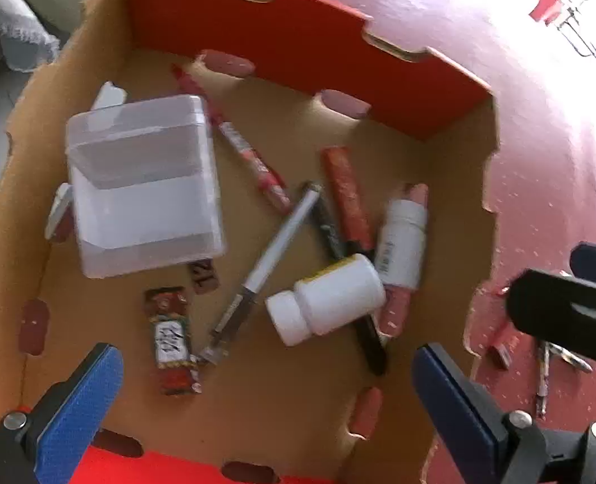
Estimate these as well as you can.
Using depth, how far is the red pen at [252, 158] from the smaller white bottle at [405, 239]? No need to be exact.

Just about 4 inches.

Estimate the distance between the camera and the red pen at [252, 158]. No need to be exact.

It's roughly 8 inches from the lens.

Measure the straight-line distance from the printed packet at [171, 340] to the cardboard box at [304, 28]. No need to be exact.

That's roughly 8 inches.

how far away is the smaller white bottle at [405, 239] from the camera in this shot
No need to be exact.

It's roughly 8 inches from the lens.

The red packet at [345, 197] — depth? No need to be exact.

The depth is 9 inches.

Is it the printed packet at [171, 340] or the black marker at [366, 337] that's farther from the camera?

Probably the black marker.

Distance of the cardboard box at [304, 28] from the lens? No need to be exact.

It's about 7 inches away.

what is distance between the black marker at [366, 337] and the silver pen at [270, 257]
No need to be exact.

About 3 inches.

